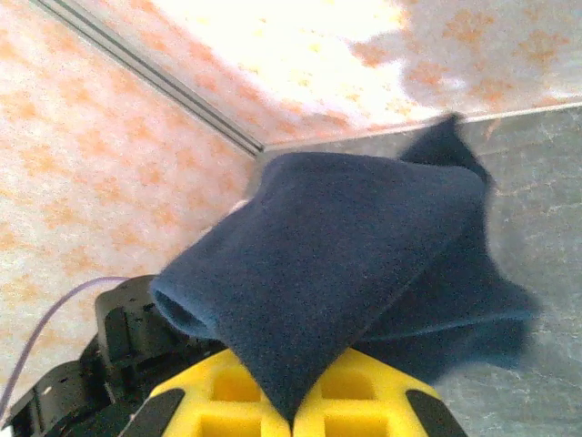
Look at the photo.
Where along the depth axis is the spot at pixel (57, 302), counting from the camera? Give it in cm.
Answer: ~64 cm.
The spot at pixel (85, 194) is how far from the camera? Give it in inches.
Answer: ~26 in.
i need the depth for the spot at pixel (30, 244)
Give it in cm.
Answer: ~61 cm.
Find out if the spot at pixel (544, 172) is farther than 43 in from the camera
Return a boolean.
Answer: False
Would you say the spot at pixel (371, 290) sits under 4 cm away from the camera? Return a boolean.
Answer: False
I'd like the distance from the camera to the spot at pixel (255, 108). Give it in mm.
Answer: ~787 mm.
